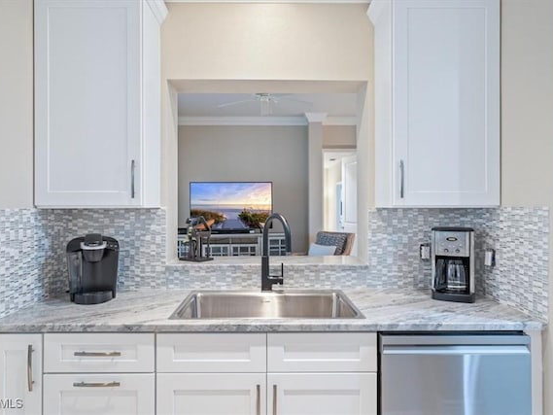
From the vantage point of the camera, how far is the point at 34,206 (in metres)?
1.83

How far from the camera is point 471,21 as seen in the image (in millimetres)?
1882

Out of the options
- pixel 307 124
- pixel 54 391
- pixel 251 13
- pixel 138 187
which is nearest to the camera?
pixel 54 391

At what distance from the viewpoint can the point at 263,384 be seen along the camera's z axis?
1565mm

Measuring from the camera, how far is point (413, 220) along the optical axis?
218cm

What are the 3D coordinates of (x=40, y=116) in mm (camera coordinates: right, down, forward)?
(-1074, -416, 1787)

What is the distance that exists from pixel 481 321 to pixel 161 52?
1984mm

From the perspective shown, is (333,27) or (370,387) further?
(333,27)

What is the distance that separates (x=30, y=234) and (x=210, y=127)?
445 centimetres

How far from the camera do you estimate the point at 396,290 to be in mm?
2144

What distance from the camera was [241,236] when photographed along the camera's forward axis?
18.6 feet

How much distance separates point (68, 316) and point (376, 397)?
129 centimetres

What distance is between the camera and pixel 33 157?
5.91 ft

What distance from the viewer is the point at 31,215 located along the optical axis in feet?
5.96

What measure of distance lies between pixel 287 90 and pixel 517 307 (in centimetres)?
159

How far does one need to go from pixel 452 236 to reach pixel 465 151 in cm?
41

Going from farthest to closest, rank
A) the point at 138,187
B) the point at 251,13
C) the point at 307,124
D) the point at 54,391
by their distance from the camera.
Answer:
the point at 307,124 → the point at 251,13 → the point at 138,187 → the point at 54,391

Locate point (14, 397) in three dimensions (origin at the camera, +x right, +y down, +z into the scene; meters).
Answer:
(-1.02, 0.74, 1.52)

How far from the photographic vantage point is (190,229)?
2.39 metres

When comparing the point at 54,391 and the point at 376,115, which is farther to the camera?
the point at 376,115

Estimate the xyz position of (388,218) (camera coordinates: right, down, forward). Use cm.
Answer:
(61, 6, 219)

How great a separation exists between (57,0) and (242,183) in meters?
4.28
